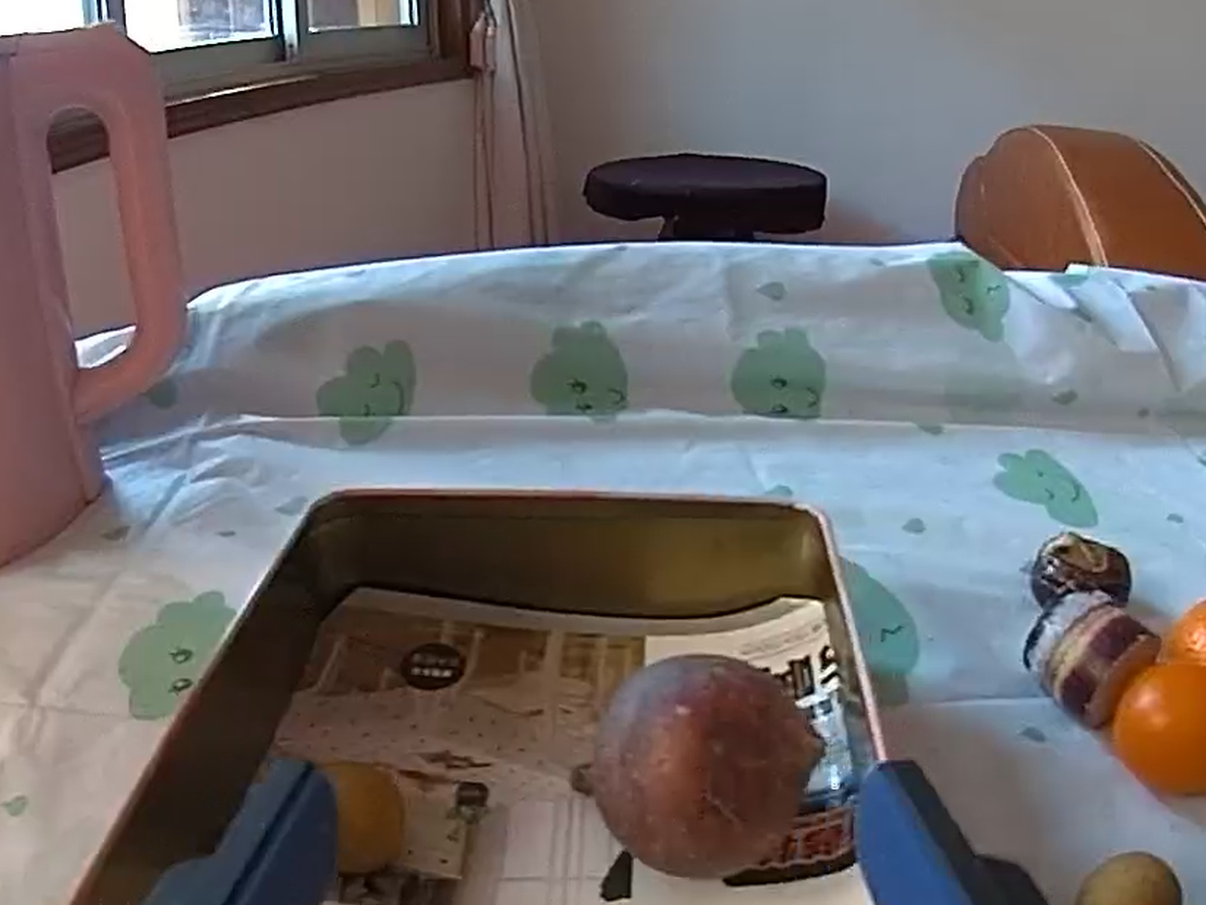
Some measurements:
Q1. Suppose the dark wrinkled fruit at (704, 747) was accidentally set down in the small brown-yellow round fruit at (1135, 894)'s spot. To return it, should it go left or right in this view?
A1. left

Q2. If the arm carries something sideways from the small brown-yellow round fruit at (1135, 894) to the dark wrinkled fruit at (704, 747), which direction does it move across the picture, left or right?
A2. left

